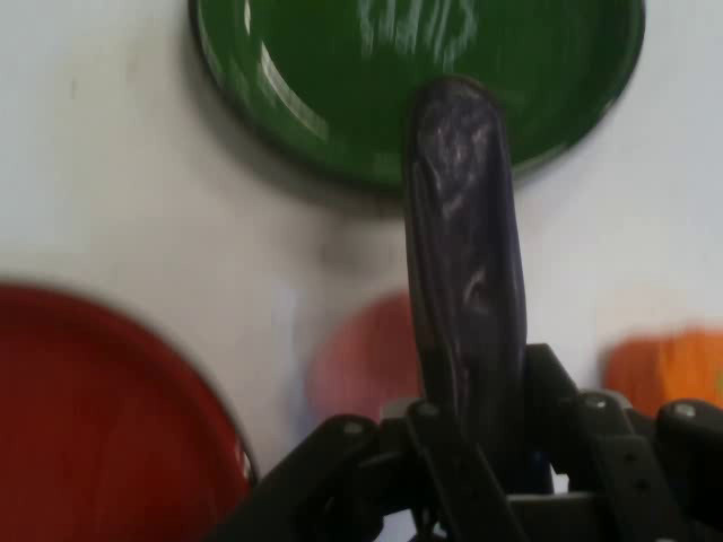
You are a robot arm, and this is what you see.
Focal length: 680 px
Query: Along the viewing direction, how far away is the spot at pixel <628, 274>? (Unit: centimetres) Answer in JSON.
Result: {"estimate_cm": 33.0}
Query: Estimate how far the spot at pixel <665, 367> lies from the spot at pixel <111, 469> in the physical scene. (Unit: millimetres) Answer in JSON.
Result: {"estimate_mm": 232}
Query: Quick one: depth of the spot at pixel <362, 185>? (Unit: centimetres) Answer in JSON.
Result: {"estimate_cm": 31.3}
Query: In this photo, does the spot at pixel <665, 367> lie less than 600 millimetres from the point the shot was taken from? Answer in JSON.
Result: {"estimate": true}
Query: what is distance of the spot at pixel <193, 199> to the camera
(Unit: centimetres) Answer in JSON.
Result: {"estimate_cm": 32.9}
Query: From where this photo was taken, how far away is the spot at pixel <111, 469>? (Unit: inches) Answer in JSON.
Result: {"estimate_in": 11.5}
